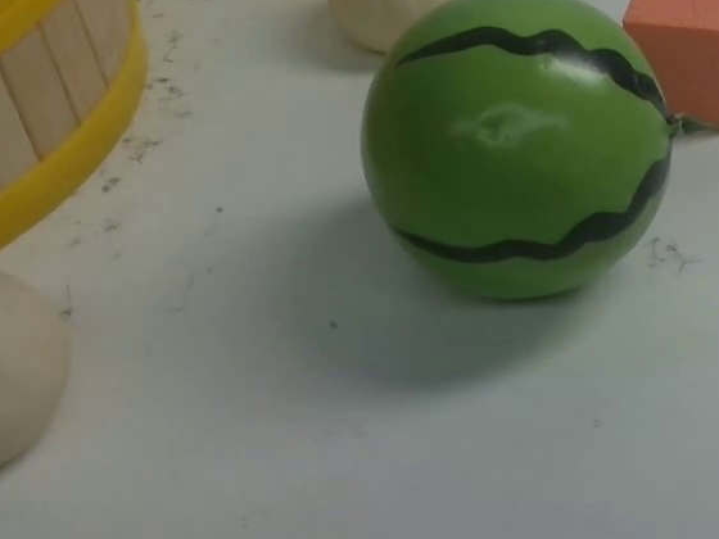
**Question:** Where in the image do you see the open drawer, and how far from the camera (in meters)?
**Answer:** Open drawer not visible

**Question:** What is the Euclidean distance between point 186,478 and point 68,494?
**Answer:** 0.027 metres

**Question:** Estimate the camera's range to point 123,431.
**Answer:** 0.287 metres

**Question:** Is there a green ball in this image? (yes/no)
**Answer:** Yes

